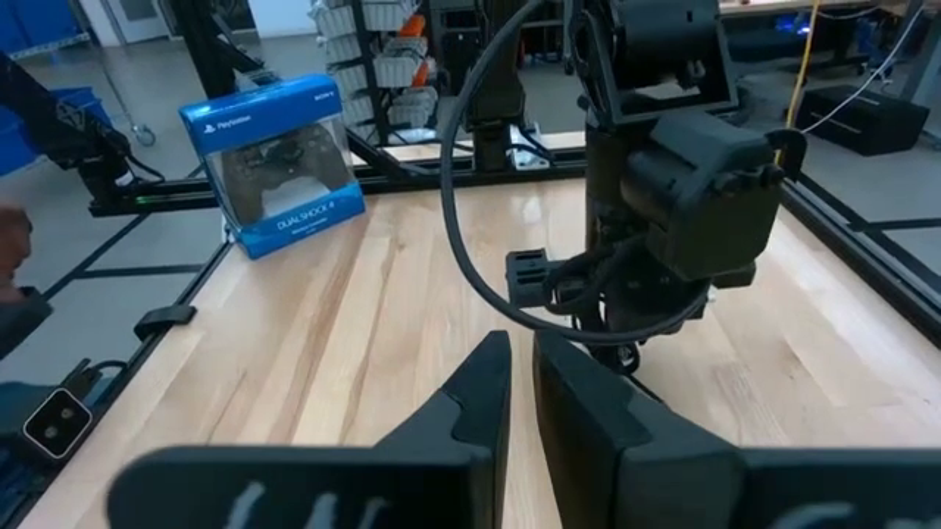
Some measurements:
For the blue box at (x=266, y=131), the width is 17.2 centimeters.
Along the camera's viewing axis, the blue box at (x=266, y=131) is 54.1 centimeters out.
